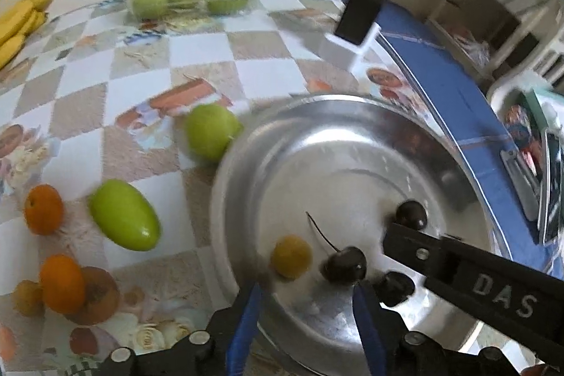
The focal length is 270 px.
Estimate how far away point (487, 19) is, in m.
0.491
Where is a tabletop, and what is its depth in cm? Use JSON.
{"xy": [91, 115], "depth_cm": 17.6}
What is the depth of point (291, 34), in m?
0.284
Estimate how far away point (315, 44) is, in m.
0.287
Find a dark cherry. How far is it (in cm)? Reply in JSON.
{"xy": [344, 264], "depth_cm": 17.3}
